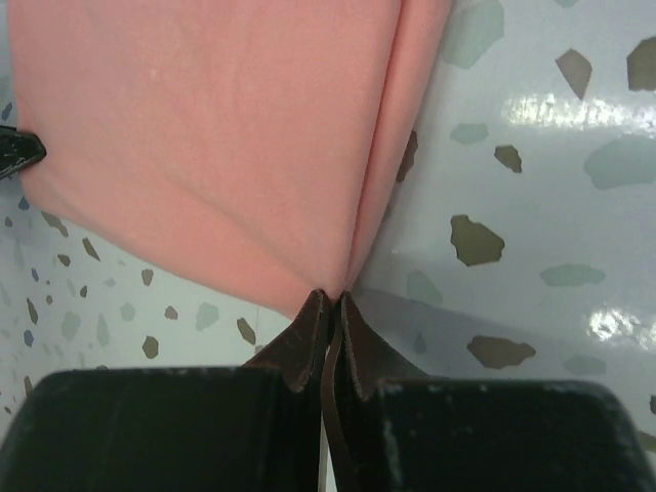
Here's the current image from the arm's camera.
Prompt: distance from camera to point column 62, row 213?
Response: 0.235 meters

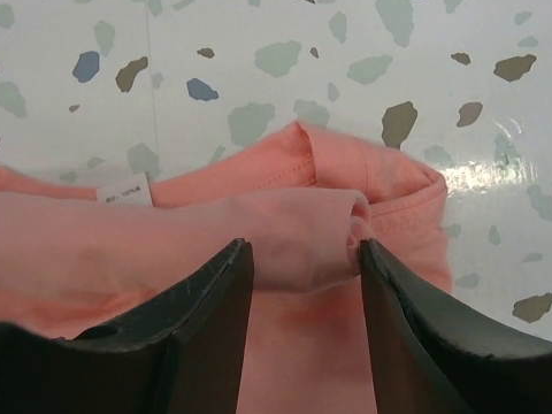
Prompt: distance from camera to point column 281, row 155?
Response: 0.200 meters

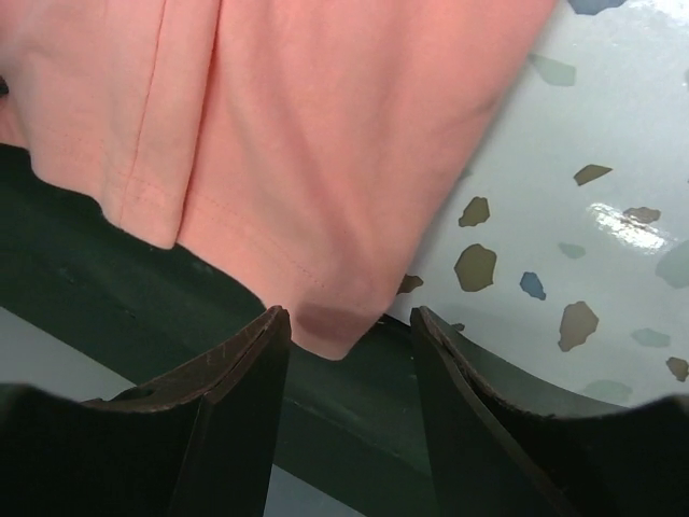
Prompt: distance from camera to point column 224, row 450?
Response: 0.076 meters

